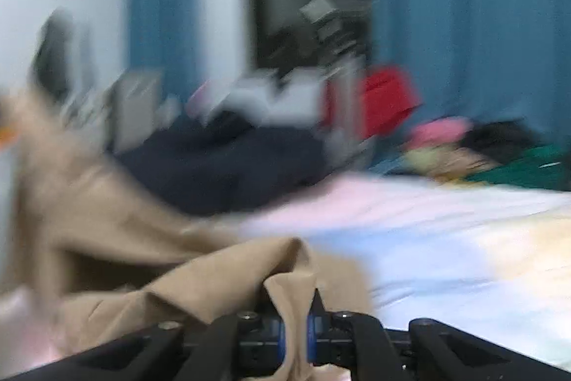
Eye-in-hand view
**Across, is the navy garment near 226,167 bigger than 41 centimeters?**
No.

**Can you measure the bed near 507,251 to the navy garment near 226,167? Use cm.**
It's about 48.2 centimeters.

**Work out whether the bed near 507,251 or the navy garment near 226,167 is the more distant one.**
the navy garment

